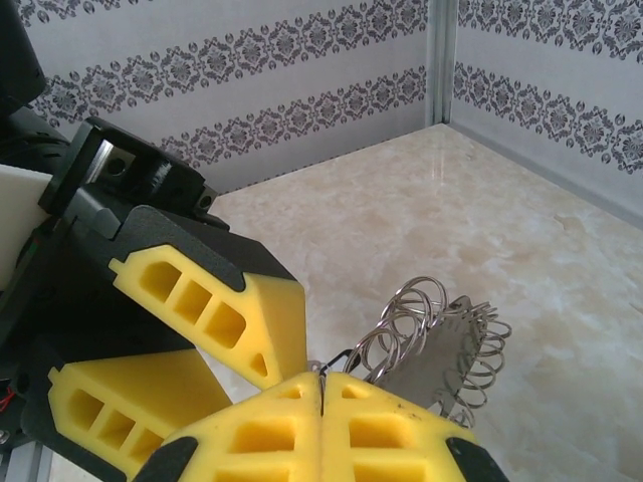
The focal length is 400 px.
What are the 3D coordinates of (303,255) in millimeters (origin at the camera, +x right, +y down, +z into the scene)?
(-25, 14, 546)

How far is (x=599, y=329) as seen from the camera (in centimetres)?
39.2

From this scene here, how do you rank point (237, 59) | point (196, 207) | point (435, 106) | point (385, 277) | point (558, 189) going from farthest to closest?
point (435, 106) > point (237, 59) > point (558, 189) > point (385, 277) > point (196, 207)

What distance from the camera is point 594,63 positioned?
1.703ft

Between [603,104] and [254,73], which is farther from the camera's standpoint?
[254,73]

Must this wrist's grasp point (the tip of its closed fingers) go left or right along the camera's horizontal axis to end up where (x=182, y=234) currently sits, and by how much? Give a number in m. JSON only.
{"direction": "left", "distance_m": 0.039}

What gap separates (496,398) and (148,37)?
0.66 metres

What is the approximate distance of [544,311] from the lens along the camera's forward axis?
16.46 inches

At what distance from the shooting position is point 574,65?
54.5 cm

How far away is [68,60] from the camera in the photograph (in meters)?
0.57

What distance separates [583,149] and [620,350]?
33.2cm

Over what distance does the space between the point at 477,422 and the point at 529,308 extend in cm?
14.8

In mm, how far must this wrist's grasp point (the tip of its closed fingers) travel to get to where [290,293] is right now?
39

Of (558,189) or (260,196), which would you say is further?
(260,196)

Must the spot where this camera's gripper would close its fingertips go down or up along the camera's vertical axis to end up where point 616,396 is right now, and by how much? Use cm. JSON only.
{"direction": "down", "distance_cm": 9.6}

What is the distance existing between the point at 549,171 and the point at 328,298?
43.3cm

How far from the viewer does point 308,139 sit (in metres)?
0.78

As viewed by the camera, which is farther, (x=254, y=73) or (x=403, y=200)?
(x=254, y=73)

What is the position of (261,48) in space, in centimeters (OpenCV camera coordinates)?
(-10.0, -32.9, 65.6)

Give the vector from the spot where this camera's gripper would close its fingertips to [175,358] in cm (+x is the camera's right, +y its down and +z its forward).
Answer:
(-5.7, 0.8, 5.8)

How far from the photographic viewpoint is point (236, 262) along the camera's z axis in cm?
11.2

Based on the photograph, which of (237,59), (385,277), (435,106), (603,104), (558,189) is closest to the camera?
(385,277)

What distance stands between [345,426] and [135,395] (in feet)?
0.27

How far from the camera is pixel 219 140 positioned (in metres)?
0.71

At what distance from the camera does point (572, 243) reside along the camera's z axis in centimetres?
48.9

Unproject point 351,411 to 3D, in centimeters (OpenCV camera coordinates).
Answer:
(0.5, 3.0, 7.2)

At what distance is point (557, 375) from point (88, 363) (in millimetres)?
386
